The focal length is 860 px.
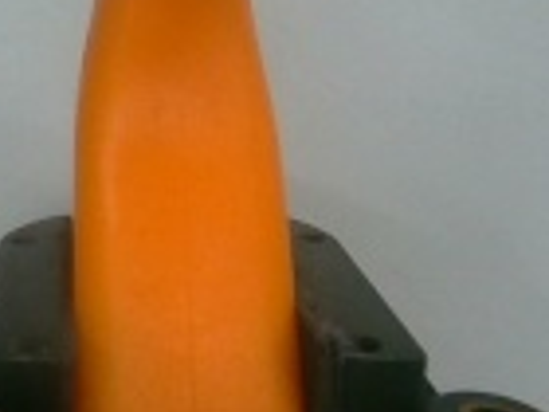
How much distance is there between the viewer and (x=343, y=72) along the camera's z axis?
0.202 metres

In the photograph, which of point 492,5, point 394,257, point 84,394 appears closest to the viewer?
point 84,394

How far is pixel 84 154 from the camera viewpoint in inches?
3.72

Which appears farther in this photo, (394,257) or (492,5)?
(492,5)

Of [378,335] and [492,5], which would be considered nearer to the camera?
[378,335]

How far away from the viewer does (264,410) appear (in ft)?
0.272

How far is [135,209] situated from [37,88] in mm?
120

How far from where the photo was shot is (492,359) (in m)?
0.171

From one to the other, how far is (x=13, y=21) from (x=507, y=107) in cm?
11.7

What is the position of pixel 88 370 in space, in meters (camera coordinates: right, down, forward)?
(-0.018, 0.016, 0.082)

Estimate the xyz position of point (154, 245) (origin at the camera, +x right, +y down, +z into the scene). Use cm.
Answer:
(-1.3, 0.4, 8.8)

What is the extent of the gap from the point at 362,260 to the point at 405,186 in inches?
0.78

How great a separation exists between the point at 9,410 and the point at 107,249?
0.068ft

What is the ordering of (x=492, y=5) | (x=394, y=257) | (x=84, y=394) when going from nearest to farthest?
1. (x=84, y=394)
2. (x=394, y=257)
3. (x=492, y=5)

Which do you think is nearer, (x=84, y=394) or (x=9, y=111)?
(x=84, y=394)

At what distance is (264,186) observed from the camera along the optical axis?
9.5 centimetres

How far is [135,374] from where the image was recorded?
82 mm

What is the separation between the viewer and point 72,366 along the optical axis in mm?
77

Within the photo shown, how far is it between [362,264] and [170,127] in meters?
0.092

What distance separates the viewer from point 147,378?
0.082 m

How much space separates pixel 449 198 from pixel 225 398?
0.374 feet

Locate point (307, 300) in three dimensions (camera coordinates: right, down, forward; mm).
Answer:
(3, 10, 90)

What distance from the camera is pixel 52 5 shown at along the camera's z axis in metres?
0.211
